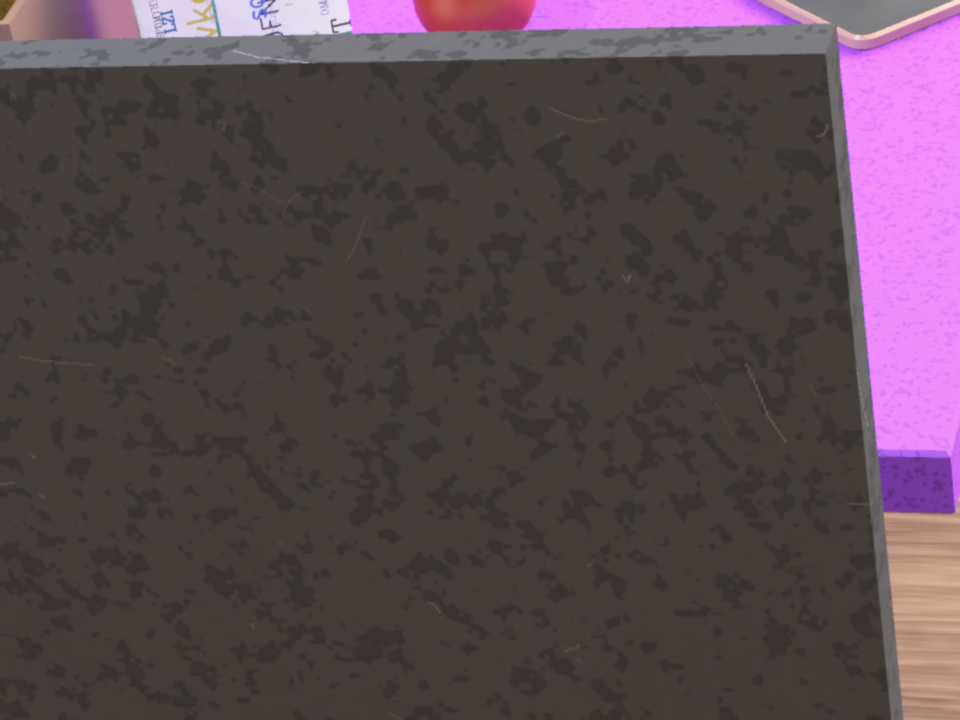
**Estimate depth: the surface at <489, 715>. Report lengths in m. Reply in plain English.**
The z-distance from the camera to the surface at <489, 715> is 1.09 meters.

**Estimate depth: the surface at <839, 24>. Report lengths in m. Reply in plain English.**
The z-distance from the camera to the surface at <839, 24> is 1.56 meters.

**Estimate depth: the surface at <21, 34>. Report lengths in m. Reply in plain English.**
The z-distance from the camera to the surface at <21, 34> is 1.44 meters.

